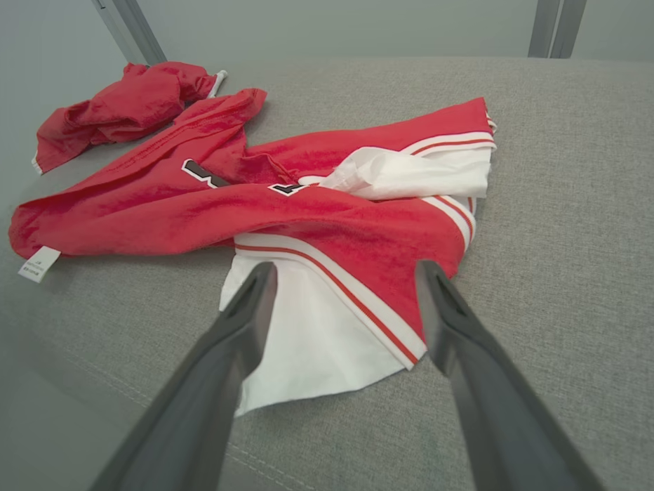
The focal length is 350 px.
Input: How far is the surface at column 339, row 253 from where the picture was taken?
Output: ~21.7 centimeters.
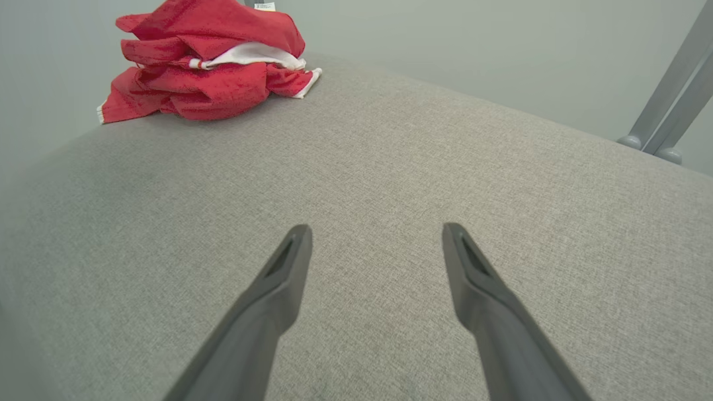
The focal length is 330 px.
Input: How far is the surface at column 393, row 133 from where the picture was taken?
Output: ~34.8 centimeters.
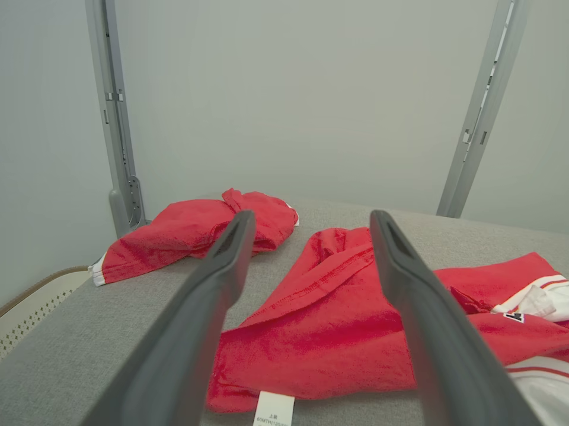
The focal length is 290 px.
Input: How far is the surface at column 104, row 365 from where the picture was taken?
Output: ~25.9 centimeters.
